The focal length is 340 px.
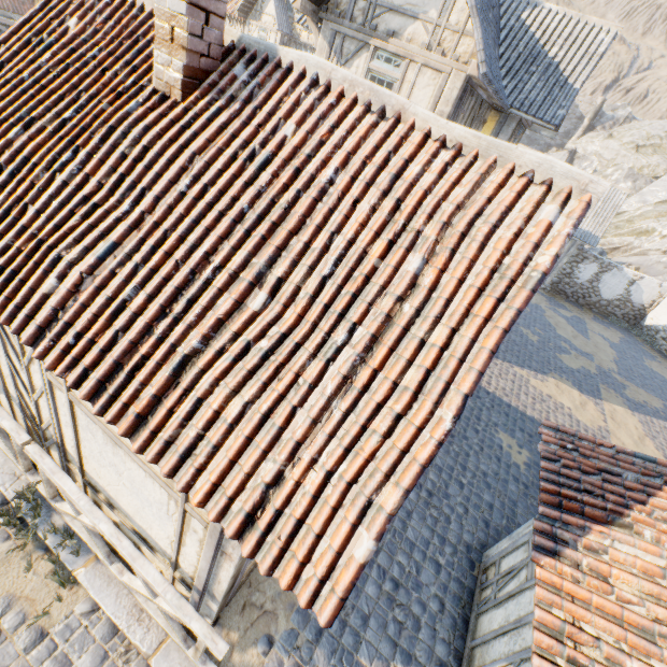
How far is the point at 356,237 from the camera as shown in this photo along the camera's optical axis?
334 cm

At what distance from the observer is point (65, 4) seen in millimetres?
4905

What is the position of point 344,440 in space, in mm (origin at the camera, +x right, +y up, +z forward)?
(94, -876, 2834)

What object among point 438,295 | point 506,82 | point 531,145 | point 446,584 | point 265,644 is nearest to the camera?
point 438,295

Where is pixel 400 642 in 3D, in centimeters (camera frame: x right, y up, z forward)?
(99, -453, 508)

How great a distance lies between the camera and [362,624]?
5102 millimetres

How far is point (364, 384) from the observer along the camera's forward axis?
2932mm

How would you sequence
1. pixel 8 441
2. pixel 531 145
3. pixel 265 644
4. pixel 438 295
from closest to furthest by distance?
pixel 438 295
pixel 265 644
pixel 8 441
pixel 531 145

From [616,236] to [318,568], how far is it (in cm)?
3948

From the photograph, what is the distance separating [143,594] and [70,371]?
289cm

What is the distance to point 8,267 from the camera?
3.78 meters

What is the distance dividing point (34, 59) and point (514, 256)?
21.8 feet

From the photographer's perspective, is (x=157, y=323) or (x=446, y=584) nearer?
(x=157, y=323)

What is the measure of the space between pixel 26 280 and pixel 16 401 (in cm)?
252

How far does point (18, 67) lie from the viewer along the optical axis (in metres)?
4.63

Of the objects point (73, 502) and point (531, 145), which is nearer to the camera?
point (73, 502)

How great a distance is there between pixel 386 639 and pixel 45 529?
5.02m

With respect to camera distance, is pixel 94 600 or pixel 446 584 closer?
pixel 94 600

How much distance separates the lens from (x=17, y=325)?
351 cm

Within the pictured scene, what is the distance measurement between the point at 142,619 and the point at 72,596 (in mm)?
917

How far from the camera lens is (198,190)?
12.2ft

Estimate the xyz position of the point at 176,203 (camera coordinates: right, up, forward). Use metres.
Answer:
(-1.70, 1.41, 3.75)

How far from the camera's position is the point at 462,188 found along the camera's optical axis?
336 cm
